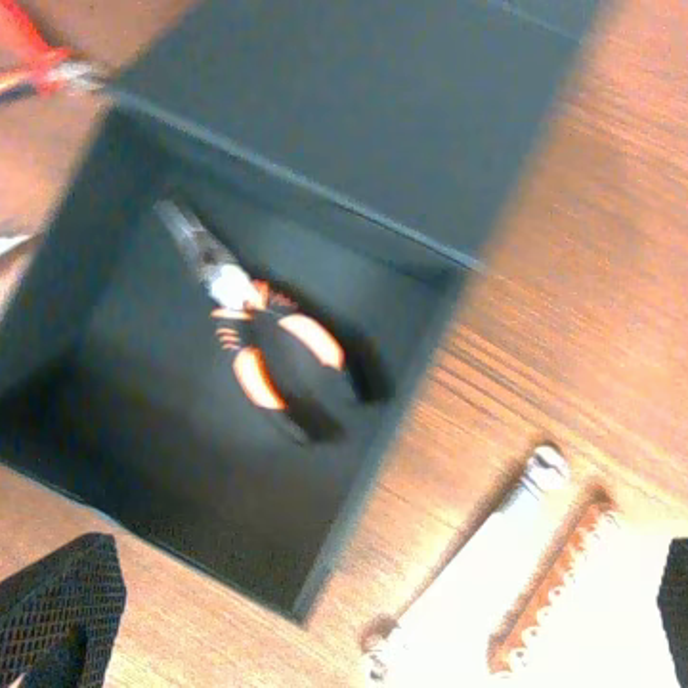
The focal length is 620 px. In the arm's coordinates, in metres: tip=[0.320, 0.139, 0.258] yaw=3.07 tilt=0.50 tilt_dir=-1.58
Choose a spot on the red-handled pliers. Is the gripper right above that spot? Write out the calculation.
Red-handled pliers: pixel (54, 73)
Where the gripper would land: (408, 436)
Gap right in the image ≈ -0.220 m
Gap up in the image ≈ 0.223 m
Image right, in the arm's axes = (cos(yaw), sin(yaw)) = (cos(3.07), sin(3.07)) = (-0.997, 0.072)
Image up, in the arm's axes = (-sin(yaw), cos(yaw)) = (-0.072, -0.997)
Move = gap right × image right + gap up × image up = -0.220 × (-0.997, 0.072) + 0.223 × (-0.072, -0.997) = (0.203, -0.238) m
New position = tip + move = (0.320, 0.139) + (0.203, -0.238) = (0.523, -0.099) m
Length of the move = √(0.203² + (-0.238)²) = 0.313 m
Lined up (within 0.02 m)? 0.313 ≥ 0.02, so no
